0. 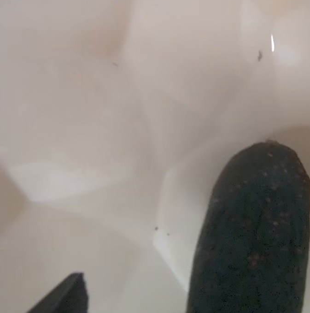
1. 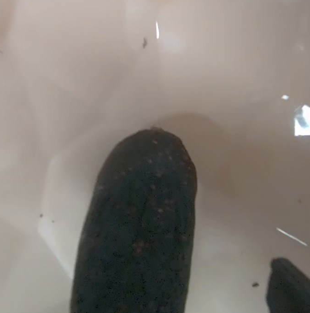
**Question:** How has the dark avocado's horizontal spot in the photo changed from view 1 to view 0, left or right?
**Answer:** right

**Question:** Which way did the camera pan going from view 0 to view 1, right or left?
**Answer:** right

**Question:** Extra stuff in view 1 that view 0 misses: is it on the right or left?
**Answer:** right

